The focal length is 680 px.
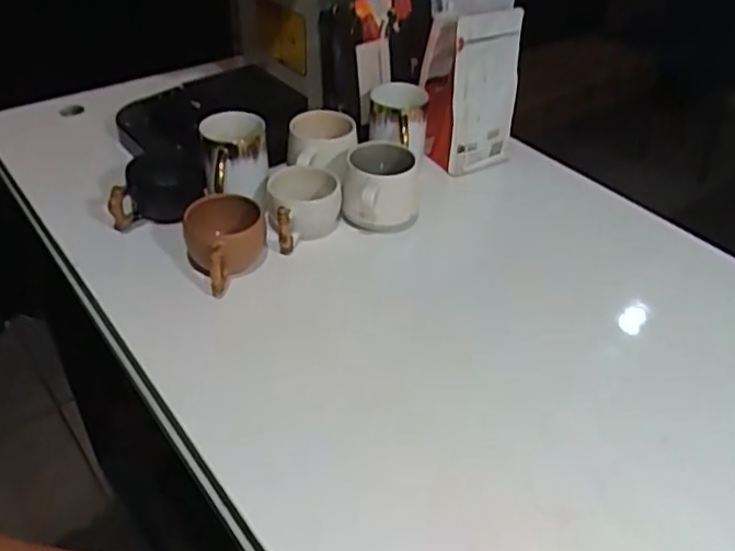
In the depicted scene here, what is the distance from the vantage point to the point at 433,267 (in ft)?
2.677

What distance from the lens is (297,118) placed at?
0.845 m

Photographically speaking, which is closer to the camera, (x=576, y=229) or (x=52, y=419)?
(x=576, y=229)

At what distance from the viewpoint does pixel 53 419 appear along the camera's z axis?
1.742 m

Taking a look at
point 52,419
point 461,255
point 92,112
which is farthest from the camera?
point 52,419

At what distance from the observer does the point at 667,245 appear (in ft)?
2.480

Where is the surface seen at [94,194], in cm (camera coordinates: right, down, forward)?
(-32.3, -9.6, 80.3)

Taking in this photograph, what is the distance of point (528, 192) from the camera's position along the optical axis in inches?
35.29

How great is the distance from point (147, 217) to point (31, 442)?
4.072 feet

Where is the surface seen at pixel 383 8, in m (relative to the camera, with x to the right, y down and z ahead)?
(0.020, -0.332, 0.845)

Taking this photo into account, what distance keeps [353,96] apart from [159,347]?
418mm

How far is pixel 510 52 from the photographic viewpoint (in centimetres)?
83.1

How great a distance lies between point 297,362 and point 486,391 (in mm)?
243

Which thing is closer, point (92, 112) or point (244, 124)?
point (244, 124)

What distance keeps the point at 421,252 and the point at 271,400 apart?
11.45 inches

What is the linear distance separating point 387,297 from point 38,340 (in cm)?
136.9

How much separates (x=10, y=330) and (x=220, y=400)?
4.046ft

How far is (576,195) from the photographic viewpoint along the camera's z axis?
2.908ft

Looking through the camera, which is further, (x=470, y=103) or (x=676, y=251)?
(x=470, y=103)

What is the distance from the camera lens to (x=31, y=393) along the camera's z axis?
1840 millimetres

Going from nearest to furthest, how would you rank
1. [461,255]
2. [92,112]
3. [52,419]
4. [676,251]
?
[676,251] < [461,255] < [92,112] < [52,419]

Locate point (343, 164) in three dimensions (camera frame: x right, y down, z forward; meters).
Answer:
(-0.027, -0.124, 0.763)

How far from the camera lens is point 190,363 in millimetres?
900
